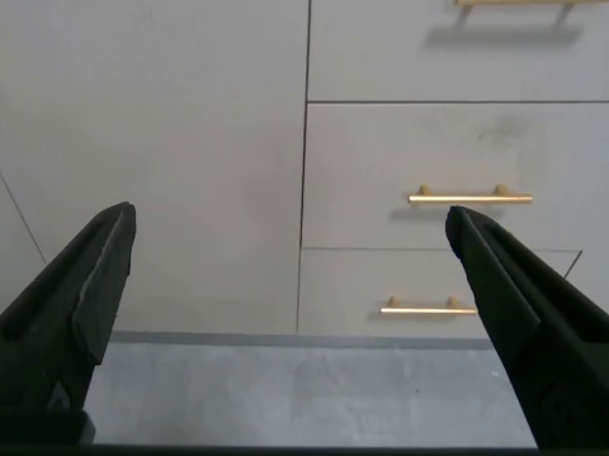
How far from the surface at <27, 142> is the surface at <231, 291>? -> 14.3 in or so.
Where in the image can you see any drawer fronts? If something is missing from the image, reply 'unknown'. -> <432, 165>
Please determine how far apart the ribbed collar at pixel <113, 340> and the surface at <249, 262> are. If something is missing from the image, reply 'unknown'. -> unknown
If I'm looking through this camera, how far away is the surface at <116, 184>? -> The depth is 20.6 in.
